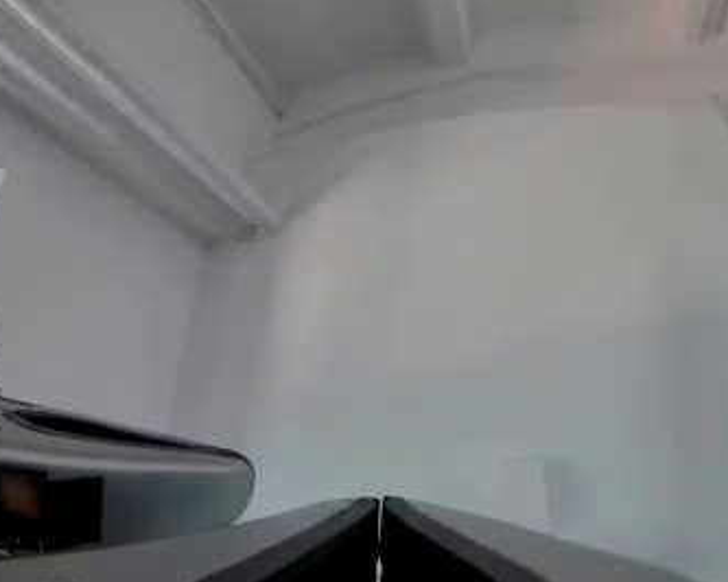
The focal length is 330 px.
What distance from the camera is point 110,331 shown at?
1.315 meters

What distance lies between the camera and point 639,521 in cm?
60.8

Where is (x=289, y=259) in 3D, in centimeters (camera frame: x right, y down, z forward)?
(-34.4, -15.0, 152.9)

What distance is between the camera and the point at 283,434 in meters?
1.187

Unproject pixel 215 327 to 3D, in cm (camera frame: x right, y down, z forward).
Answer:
(-74.2, 16.6, 157.3)

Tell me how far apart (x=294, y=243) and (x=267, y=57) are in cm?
164.5

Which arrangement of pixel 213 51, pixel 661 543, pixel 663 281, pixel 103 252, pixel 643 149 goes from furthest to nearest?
pixel 213 51, pixel 103 252, pixel 643 149, pixel 663 281, pixel 661 543

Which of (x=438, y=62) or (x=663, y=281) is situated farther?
(x=438, y=62)

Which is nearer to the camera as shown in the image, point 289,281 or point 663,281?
point 663,281

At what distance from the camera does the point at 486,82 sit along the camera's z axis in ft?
5.604

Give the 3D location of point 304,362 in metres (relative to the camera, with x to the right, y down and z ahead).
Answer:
(-0.236, 0.277, 1.273)

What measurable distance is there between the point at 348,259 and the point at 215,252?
884 mm

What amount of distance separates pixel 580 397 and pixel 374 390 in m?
0.672

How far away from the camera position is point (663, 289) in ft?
2.755

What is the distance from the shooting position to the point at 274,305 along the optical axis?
1.458 metres

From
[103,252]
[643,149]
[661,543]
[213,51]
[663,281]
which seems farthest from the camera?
[213,51]

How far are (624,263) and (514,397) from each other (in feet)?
1.943

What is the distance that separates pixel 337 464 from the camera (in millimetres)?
1049

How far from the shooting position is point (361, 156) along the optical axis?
1618mm

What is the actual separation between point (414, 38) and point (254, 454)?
8.532 ft

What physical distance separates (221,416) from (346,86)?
2.208 m

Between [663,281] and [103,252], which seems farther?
[103,252]

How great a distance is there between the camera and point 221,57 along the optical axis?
1.977m
